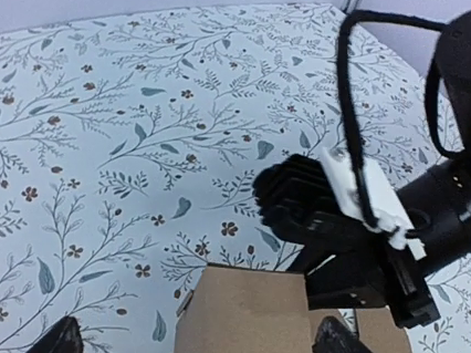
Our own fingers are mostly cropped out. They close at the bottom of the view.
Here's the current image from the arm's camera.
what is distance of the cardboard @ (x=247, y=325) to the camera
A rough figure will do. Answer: 18cm
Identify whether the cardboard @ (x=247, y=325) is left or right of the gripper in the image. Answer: Right
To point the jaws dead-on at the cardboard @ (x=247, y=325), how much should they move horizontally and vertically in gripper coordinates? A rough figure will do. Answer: Right by 2cm; down by 7cm
